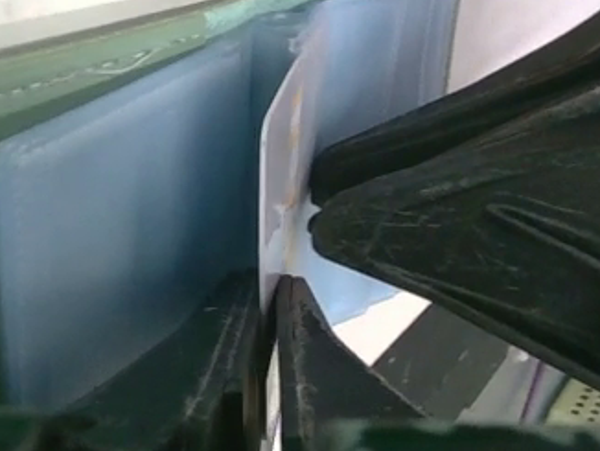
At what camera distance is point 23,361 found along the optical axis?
102mm

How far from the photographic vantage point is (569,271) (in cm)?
14.2

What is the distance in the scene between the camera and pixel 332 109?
158mm

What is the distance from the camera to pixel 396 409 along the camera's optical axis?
79mm

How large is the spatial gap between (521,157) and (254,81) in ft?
0.165

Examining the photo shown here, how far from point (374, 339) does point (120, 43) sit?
173mm

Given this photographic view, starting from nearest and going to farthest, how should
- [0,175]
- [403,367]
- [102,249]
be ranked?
[0,175] → [102,249] → [403,367]

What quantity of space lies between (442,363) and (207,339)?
25.6 centimetres

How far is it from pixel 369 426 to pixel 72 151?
0.073m

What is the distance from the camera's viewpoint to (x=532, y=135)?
0.132 metres

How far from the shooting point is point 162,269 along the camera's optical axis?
12.5 cm

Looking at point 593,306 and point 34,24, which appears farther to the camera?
point 593,306

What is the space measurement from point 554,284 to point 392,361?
0.147 meters

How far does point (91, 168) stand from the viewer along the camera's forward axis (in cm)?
10.0

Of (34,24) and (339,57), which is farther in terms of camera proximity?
(339,57)

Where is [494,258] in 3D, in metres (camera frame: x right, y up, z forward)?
(0.038, -0.006, 0.143)

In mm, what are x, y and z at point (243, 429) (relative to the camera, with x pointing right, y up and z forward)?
(-7, -27, 95)

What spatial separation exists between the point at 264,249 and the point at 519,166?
0.162 feet

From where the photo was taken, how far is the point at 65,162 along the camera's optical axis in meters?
0.095

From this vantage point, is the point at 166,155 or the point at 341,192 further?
the point at 341,192

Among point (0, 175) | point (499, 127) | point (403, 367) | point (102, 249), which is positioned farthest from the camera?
point (403, 367)

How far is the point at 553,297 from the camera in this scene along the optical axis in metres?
0.146

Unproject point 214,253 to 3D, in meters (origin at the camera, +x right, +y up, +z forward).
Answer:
(-0.017, -0.005, 0.138)
